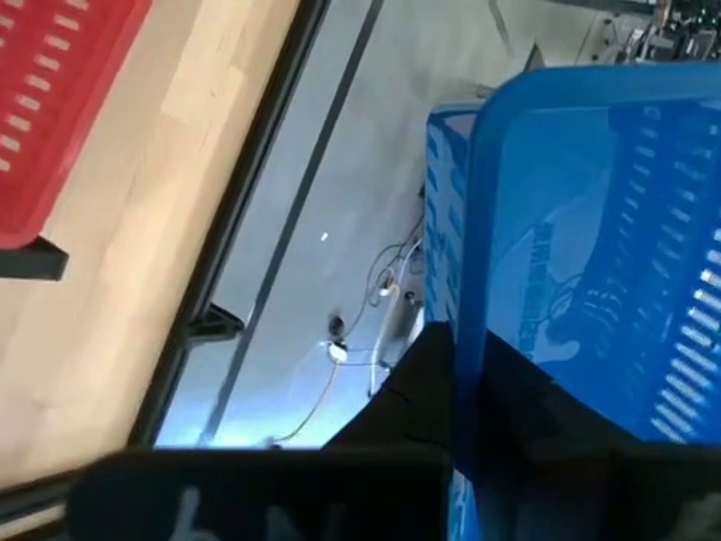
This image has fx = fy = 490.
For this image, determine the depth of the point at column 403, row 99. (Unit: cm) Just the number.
221
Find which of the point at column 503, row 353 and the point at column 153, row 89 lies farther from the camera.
point at column 153, row 89
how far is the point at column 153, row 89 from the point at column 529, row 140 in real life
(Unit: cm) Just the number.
34
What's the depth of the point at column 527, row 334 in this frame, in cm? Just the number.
18
